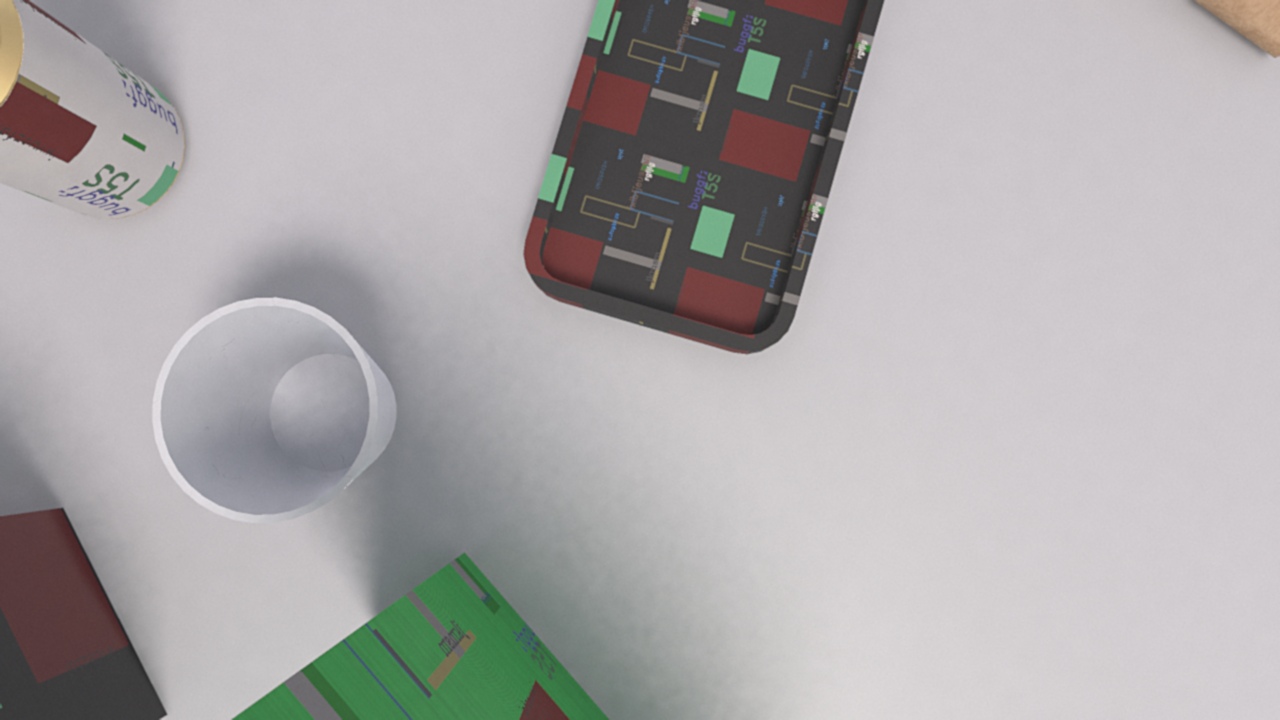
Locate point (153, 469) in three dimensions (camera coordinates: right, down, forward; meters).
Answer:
(-0.217, 0.049, 0.425)

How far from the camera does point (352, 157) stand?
1.426 ft

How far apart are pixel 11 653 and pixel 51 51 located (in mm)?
217

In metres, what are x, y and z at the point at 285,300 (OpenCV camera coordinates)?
(-0.131, -0.022, 0.354)

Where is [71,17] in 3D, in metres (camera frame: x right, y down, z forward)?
(-0.262, -0.158, 0.439)

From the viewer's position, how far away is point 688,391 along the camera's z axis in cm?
42.7

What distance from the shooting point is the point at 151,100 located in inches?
16.00

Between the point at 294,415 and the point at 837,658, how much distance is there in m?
0.263

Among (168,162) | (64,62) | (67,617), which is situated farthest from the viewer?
(168,162)

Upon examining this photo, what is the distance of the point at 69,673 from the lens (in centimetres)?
37.2

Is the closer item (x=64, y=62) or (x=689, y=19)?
(x=64, y=62)

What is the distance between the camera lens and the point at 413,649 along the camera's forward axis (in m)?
0.285

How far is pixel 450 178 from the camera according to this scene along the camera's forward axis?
0.434m

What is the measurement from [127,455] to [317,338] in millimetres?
110

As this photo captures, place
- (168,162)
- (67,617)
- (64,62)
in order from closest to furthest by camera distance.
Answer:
(64,62), (67,617), (168,162)

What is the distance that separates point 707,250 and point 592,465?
0.109 meters

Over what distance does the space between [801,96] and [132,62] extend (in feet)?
1.007

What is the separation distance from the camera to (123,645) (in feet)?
1.353

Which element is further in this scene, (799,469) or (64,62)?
(799,469)

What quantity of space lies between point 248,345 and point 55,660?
14.0 cm

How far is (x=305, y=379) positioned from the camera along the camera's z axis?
1.390 ft

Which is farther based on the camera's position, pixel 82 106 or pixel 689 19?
pixel 689 19

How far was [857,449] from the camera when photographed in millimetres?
426
